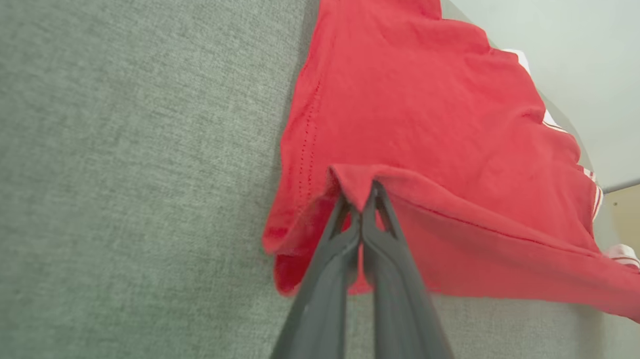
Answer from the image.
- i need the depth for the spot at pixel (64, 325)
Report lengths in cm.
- 10.1 centimetres
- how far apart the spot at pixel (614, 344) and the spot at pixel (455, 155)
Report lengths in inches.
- 14.5 inches
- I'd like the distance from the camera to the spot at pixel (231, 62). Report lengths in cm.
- 15.0 centimetres
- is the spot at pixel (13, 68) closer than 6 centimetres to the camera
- Nope
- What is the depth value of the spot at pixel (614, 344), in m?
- 0.346 metres
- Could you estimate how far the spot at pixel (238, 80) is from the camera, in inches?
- 5.9 inches
